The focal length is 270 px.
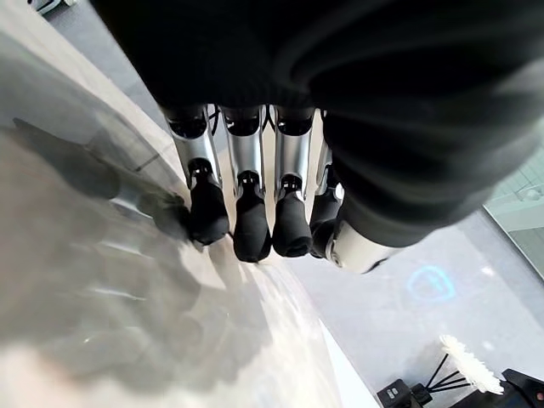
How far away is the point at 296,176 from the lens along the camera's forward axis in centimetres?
13.3

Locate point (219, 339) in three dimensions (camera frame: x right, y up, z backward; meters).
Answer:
(-0.019, -0.039, -0.087)

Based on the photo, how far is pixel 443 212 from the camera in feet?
0.216

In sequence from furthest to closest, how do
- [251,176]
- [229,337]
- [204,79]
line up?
[251,176] > [229,337] > [204,79]

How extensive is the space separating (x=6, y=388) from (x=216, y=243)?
0.359 feet

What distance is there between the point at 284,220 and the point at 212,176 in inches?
1.61

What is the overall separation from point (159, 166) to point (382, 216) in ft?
0.372

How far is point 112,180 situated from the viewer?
0.286 ft

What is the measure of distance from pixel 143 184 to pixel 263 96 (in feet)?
0.214

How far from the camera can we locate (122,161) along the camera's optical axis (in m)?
0.103

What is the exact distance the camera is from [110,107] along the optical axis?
4.49 inches

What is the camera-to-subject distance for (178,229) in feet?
0.362

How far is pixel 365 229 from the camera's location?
0.086 metres

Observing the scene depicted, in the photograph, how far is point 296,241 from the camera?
119 millimetres

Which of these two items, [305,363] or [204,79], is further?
[305,363]

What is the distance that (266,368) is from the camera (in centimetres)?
10.7

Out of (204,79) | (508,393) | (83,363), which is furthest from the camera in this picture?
(508,393)

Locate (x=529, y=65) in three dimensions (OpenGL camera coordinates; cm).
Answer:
(3.8, 2.3, -4.0)

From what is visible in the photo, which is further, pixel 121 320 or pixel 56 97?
pixel 56 97

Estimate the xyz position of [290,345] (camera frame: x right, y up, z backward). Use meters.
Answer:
(0.007, -0.074, -0.154)

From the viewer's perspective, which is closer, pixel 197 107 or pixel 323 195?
pixel 197 107

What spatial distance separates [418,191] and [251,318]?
0.303ft

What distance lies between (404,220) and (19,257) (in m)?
0.081
